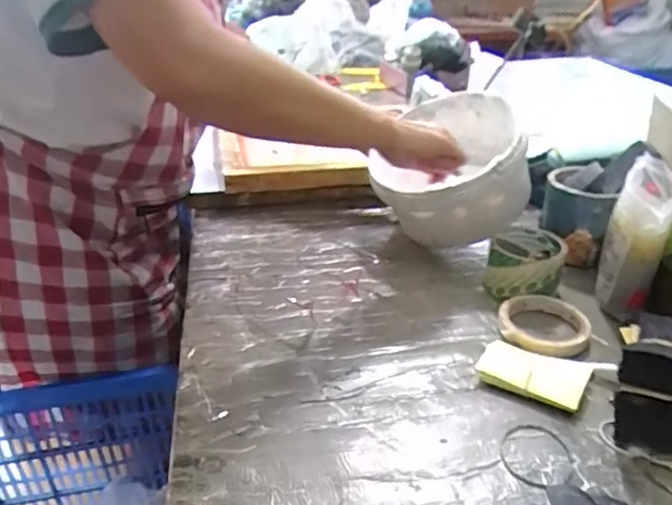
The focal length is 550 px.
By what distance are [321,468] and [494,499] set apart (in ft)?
0.445

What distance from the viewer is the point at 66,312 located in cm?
70.8

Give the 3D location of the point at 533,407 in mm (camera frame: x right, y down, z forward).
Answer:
(178, 140, 498)

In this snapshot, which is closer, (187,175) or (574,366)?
(574,366)

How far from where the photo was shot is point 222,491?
0.422m

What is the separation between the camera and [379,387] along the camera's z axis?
1.715 ft

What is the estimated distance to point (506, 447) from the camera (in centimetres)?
46.2

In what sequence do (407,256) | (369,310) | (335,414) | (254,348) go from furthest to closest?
(407,256) > (369,310) > (254,348) > (335,414)

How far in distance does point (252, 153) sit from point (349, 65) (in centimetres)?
81.1

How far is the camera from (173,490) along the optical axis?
424mm

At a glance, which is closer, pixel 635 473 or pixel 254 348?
pixel 635 473

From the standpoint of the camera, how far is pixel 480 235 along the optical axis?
0.730 meters

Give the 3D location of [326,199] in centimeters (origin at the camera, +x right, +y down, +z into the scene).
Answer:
(-1.5, -8.5, 89.6)

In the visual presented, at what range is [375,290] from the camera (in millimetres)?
671

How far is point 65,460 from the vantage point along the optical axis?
0.839 meters

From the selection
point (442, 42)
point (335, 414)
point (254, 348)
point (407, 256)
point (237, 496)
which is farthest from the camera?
point (442, 42)

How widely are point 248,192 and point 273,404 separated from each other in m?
0.433

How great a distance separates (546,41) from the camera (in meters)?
2.492

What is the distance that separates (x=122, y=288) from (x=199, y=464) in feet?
1.172

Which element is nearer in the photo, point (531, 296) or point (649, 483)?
point (649, 483)

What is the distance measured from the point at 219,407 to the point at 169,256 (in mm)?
391

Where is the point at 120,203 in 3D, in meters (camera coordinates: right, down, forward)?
(-0.264, -0.060, 0.680)

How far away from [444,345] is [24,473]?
2.207 feet
